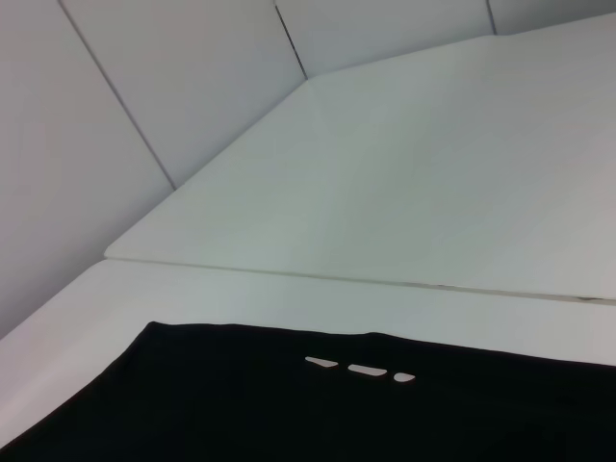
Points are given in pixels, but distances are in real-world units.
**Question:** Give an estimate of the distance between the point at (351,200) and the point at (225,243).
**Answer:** about 17.4 centimeters

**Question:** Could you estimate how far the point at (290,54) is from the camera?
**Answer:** about 120.3 centimeters

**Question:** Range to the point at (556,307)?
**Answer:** about 41.4 centimeters

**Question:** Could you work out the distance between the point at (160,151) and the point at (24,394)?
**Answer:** about 48.9 centimeters

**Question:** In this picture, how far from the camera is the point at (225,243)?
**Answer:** about 74.3 centimeters

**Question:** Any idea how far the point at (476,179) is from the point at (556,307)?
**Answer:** about 22.2 centimeters

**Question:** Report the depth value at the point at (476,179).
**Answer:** about 60.8 centimeters

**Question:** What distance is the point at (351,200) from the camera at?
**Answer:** about 68.9 centimeters

